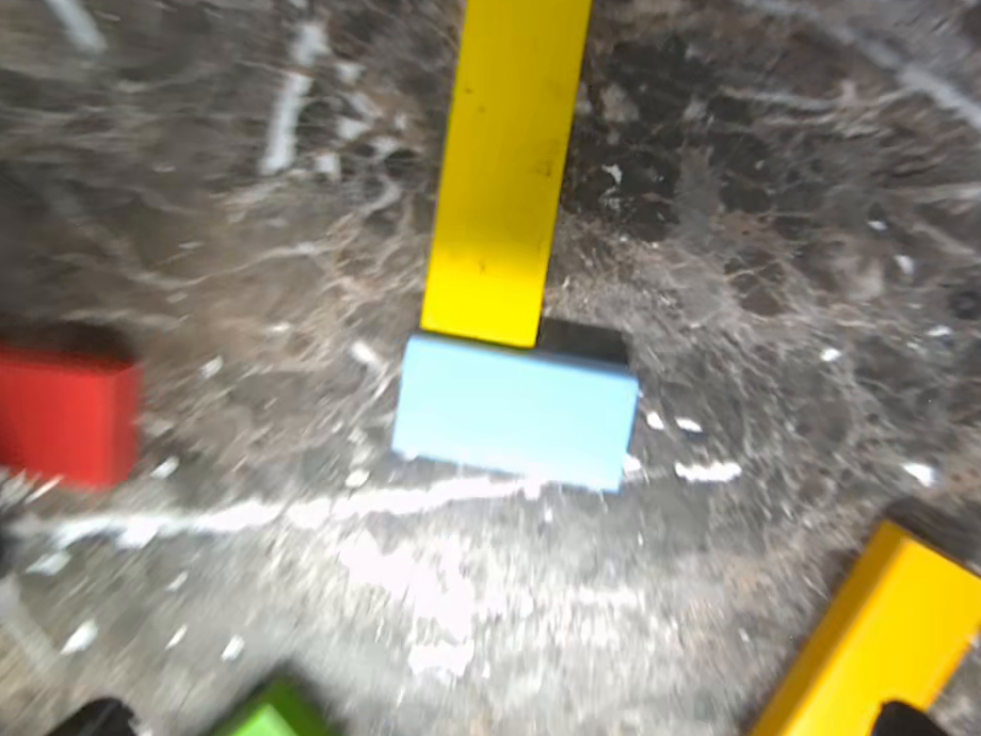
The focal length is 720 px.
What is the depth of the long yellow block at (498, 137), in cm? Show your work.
Real size ≈ 2.9 cm
Opposite edges: (447, 130), (566, 148)
Apparent size = √((566 − 447)² + (148 − 130)²) = 120 px
Depth = focal length × real size / apparent size = 720 × 2.9 / 120 = 17.4 cm
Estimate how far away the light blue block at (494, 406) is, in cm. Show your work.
Real size ≈ 5.9 cm
Opposite edges: (400, 390), (630, 431)
Apparent size = √((630 − 400)² + (431 − 390)²) = 234 px
Depth = focal length × real size / apparent size = 720 × 5.9 / 234 = 18.2 cm
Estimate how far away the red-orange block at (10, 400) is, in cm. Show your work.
Real size ≈ 3.0 cm
Opposite edges: (1, 467), (18, 348)
Apparent size = √((18 − 1)² + (467 − 348)²) = 120 px
Depth = focal length × real size / apparent size = 720 × 3.0 / 120 = 18.0 cm
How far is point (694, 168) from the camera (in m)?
0.188
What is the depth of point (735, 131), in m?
0.187
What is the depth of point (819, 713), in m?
0.192
